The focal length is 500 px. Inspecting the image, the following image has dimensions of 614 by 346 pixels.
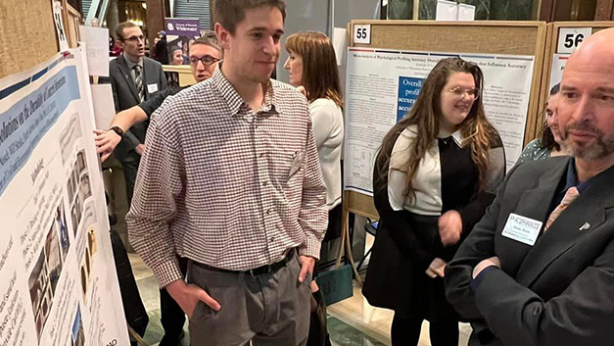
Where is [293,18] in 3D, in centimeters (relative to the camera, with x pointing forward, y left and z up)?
(527, 10, 157)

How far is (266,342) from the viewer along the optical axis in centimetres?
196

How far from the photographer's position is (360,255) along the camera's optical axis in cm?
441

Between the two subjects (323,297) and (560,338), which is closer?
(560,338)

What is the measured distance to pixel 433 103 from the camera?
241cm

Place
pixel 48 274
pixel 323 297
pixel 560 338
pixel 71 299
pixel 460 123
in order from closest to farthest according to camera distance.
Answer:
pixel 48 274
pixel 71 299
pixel 560 338
pixel 460 123
pixel 323 297

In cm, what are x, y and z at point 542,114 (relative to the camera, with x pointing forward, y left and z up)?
(263, -129, 32)

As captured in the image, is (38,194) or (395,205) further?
(395,205)

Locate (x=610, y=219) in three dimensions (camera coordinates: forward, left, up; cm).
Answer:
(122, -79, -12)

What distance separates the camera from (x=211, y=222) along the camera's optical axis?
1.77 meters

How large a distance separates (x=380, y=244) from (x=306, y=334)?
74 centimetres

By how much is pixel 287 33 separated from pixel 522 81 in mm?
3150

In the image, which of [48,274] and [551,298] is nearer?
[48,274]

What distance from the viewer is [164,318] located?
3.17 metres

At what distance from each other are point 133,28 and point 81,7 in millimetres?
13746

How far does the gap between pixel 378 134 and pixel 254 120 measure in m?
1.91

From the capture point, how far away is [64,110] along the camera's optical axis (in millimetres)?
1187

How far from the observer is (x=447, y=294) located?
63.5 inches

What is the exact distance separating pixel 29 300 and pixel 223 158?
1.03 m

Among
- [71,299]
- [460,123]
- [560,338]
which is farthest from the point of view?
[460,123]

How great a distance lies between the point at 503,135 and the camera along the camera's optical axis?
9.25 ft

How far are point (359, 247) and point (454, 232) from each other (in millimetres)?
2176

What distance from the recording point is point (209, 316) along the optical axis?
1.79m
